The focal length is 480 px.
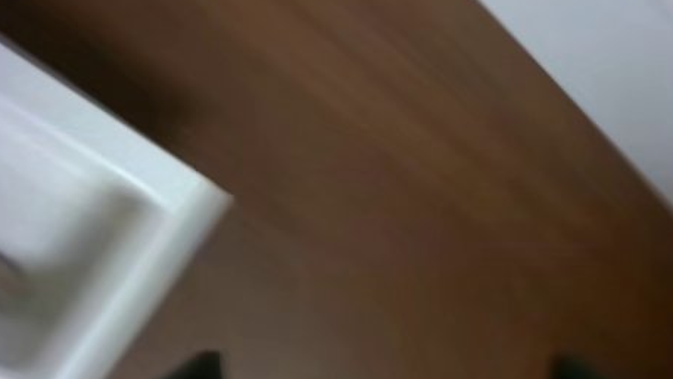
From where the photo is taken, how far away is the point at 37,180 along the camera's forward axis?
25.8cm

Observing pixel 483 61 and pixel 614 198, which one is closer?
pixel 483 61

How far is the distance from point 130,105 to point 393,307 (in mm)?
213

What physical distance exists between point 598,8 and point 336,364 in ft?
1.00

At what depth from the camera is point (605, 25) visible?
328mm

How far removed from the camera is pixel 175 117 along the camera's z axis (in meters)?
0.29

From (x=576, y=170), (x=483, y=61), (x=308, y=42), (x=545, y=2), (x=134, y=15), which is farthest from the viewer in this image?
(x=576, y=170)

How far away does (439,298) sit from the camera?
35.4 centimetres

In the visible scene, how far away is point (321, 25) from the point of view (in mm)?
323

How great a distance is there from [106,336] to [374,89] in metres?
0.22

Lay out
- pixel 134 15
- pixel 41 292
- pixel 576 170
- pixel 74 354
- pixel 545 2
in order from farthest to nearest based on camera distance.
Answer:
pixel 576 170 > pixel 545 2 > pixel 134 15 > pixel 41 292 > pixel 74 354

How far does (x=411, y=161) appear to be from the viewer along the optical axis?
13.68 inches

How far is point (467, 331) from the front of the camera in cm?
36.4

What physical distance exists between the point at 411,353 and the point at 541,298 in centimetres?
13.3

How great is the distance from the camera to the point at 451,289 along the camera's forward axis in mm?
358

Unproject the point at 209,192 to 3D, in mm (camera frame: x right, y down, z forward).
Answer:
(-62, 2, 242)

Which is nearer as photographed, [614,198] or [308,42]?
[308,42]

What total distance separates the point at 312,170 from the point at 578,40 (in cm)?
22.9

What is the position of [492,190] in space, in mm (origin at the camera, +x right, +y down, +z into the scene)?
(126, 1, 376)

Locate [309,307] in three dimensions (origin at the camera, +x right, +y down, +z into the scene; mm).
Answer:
(-17, 78, 316)

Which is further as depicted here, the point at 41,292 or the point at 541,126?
the point at 541,126

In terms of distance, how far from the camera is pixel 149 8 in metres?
0.28

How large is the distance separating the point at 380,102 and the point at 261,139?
3.55 inches
